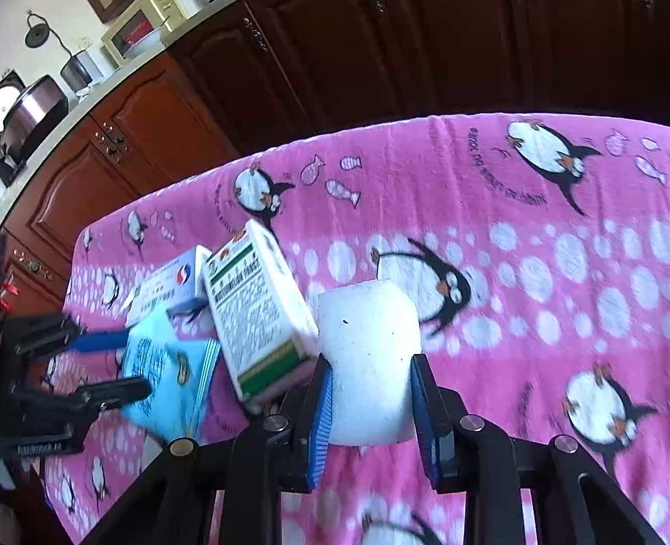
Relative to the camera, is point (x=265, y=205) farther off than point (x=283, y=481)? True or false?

True.

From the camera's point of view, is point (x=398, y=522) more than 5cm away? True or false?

True.

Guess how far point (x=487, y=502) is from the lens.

Approximately 4.3cm.

